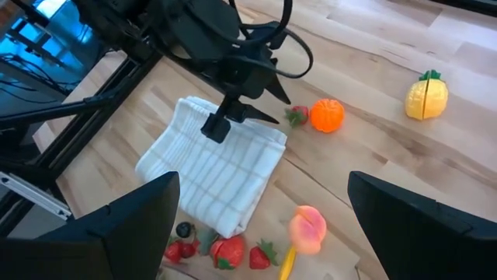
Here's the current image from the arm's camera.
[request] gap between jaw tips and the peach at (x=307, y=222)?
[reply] 0.250 m
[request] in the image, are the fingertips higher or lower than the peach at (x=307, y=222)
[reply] higher
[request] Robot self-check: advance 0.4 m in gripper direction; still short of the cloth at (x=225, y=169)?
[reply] no
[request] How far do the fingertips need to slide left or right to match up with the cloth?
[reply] 0.046 m to the left
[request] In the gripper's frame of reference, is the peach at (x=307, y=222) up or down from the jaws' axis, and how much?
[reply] 0.164 m down
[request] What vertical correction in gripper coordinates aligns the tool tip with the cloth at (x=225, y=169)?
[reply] 0.137 m down
